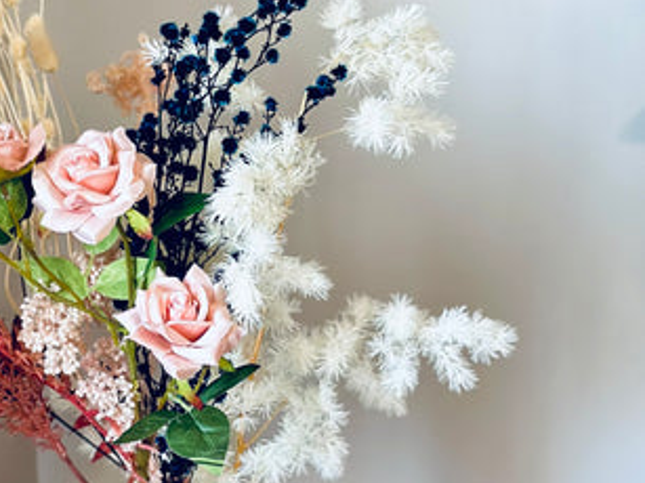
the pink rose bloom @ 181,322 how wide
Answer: My estimate is 7.2 cm.
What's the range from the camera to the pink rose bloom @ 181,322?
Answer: About 115.7 cm from the camera.
